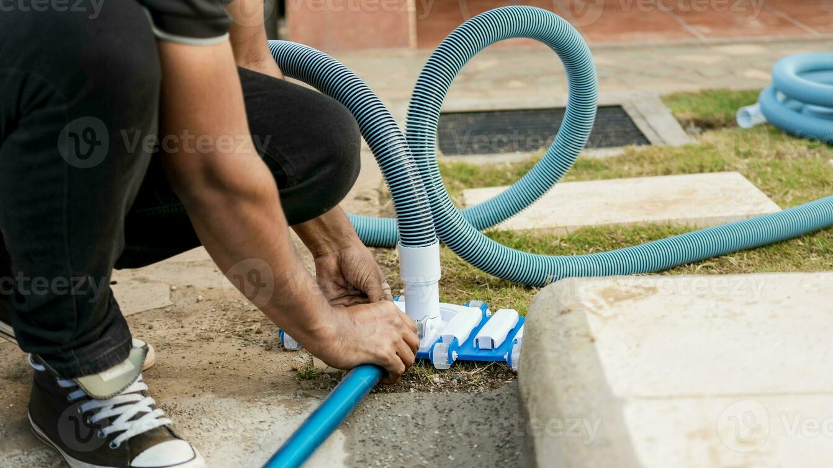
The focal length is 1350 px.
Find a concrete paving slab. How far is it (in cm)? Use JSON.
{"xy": [639, 202], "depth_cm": 253.5}
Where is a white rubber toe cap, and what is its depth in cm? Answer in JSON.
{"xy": [164, 454], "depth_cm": 160.1}
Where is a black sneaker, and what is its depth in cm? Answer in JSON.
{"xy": [113, 431], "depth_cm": 161.3}
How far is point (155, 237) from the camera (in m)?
1.736
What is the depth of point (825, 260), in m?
2.234
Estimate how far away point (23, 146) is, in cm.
148.0
